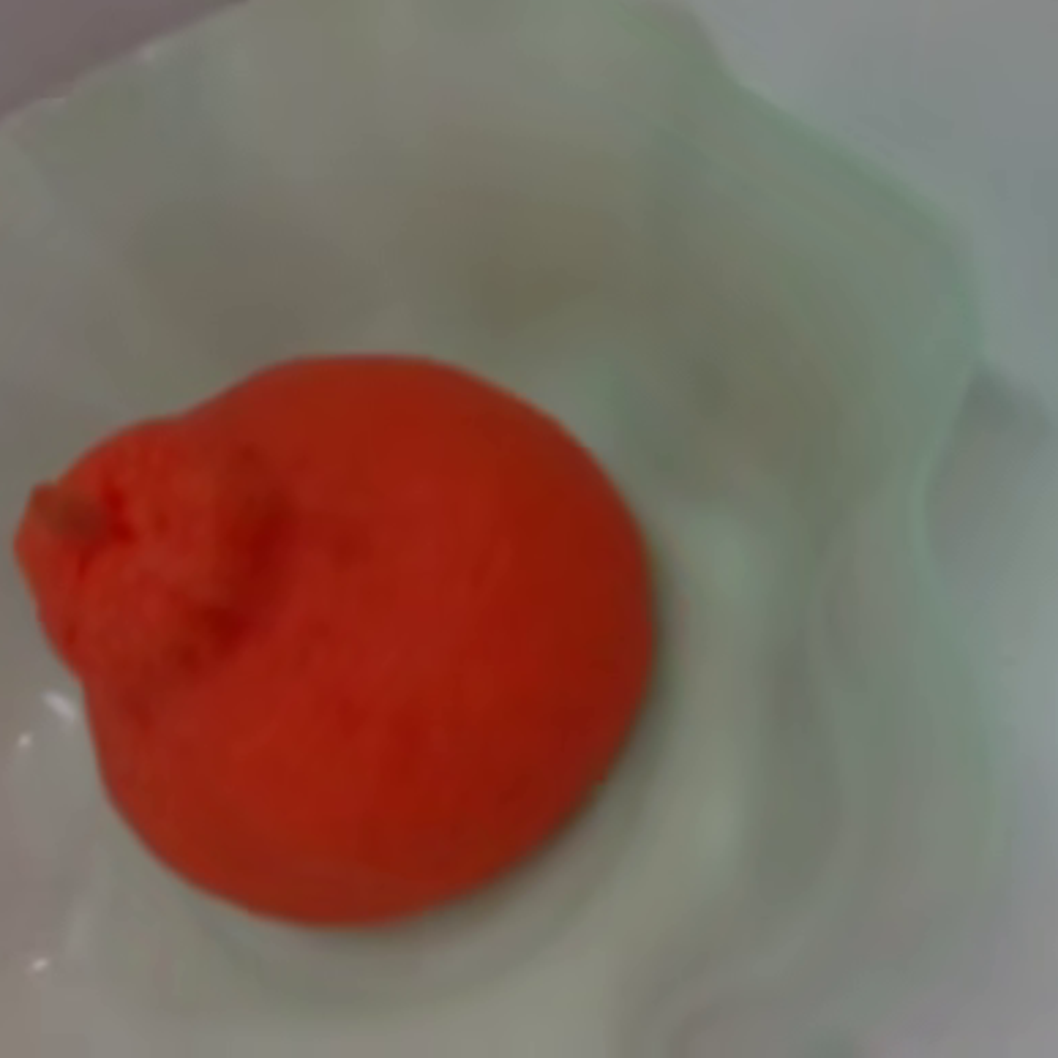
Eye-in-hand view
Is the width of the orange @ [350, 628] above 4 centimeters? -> Yes.
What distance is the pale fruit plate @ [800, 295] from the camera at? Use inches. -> 9.5 inches.
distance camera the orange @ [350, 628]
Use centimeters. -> 21.3 centimeters.
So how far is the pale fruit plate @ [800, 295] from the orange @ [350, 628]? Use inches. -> 3.1 inches.
